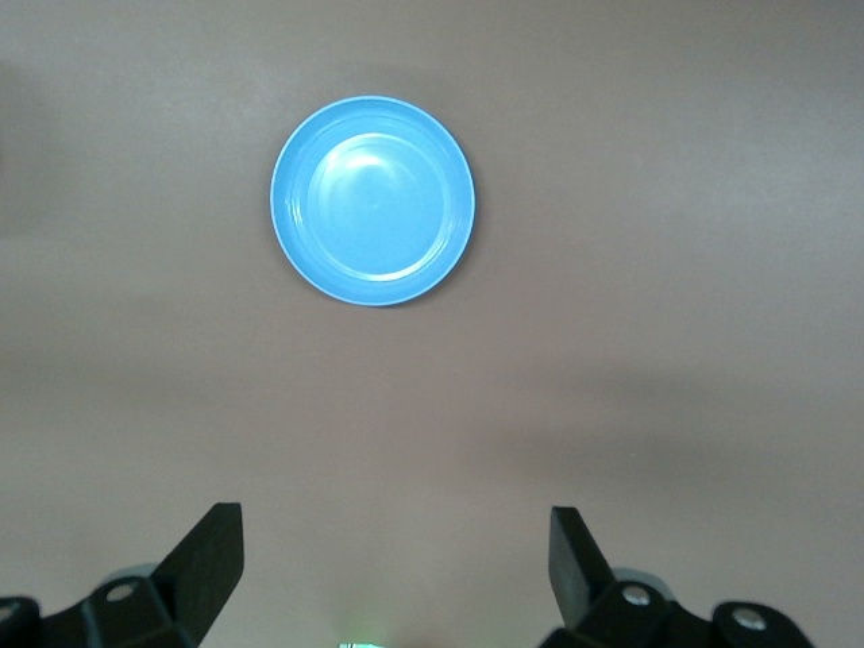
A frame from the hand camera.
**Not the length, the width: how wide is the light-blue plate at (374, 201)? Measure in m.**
Approximately 0.201 m

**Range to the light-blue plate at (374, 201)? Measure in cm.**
Approximately 52.3 cm

